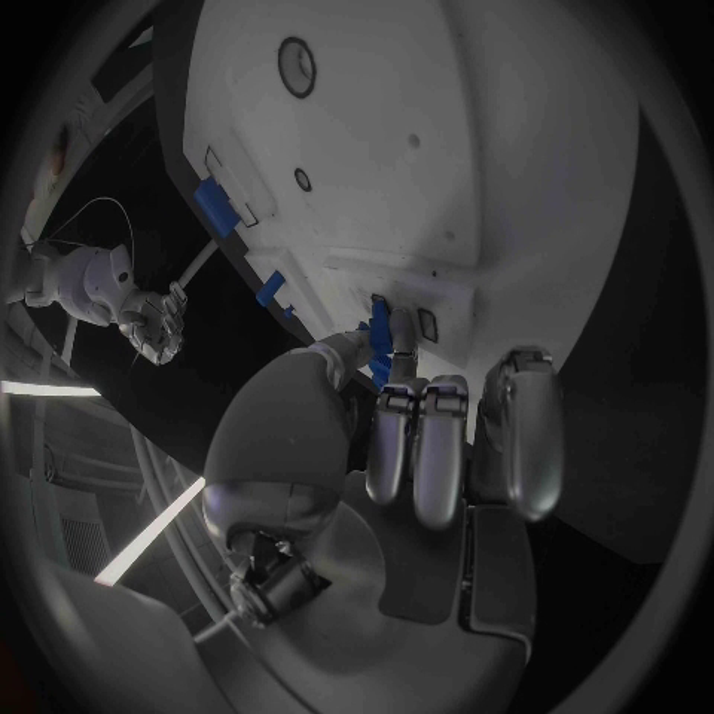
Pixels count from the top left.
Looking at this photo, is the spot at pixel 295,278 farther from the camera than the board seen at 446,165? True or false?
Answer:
true
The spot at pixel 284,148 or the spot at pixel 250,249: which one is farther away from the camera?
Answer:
the spot at pixel 250,249
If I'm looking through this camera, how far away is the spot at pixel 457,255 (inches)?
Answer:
~2.8 inches
